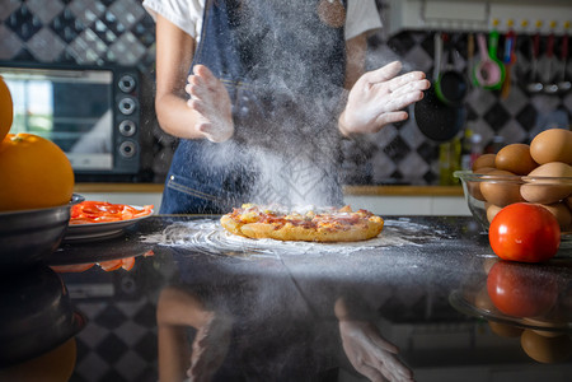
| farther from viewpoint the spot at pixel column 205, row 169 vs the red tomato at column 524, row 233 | the spot at pixel column 205, row 169 |
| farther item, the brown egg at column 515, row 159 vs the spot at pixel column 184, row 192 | the spot at pixel column 184, row 192 |
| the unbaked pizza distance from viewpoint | 93.9 centimeters |
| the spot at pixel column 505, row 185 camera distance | 90.0 centimeters |
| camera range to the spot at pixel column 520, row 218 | 81.5 centimeters |
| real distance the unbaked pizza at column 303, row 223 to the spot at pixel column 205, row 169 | 50.5 centimeters |
